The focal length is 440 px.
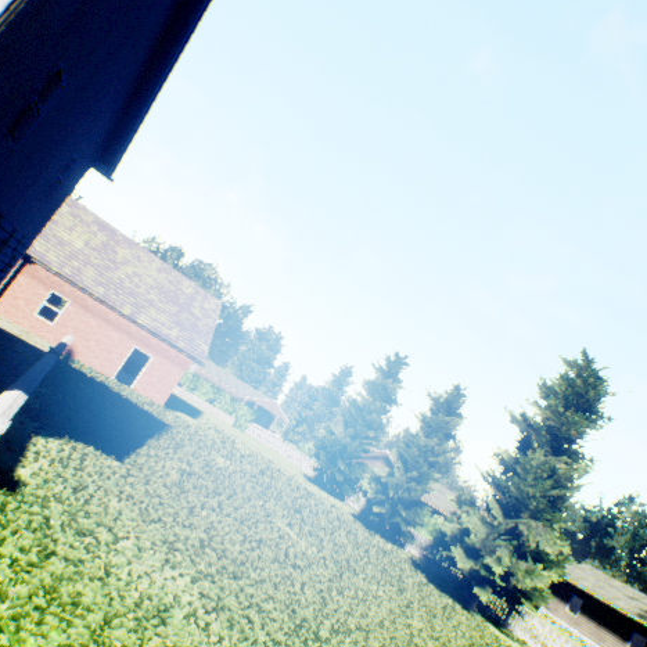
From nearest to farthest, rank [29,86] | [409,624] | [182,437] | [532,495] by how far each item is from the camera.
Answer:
[29,86] < [409,624] < [182,437] < [532,495]

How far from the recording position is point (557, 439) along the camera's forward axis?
21660mm

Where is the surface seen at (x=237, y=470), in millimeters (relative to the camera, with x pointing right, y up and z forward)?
(-3823, -6558, 19164)

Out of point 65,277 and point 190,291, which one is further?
point 190,291

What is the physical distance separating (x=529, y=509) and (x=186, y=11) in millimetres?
22721

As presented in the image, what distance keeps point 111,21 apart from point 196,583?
10.1m

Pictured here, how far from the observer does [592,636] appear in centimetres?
3538

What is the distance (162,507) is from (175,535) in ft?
3.44

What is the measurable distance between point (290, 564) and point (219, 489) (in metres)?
4.04

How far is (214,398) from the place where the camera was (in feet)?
231

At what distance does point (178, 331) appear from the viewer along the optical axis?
26.4m

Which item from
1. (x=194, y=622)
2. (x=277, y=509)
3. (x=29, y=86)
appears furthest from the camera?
(x=277, y=509)

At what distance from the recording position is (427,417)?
90.1ft

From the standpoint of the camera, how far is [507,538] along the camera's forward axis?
2082 centimetres

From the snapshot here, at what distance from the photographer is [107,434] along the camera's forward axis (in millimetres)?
12590

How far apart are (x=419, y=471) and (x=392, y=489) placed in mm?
2081

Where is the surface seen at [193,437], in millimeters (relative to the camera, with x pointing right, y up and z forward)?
(-6106, -5366, 20277)

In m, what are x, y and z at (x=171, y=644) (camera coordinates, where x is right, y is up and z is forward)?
(-1.84, -3.89, 5.06)

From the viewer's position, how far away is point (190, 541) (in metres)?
8.33

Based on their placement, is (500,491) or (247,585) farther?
(500,491)

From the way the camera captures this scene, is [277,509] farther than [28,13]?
Yes

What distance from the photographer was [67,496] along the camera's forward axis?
7049mm

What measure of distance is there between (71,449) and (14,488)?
3.20 meters
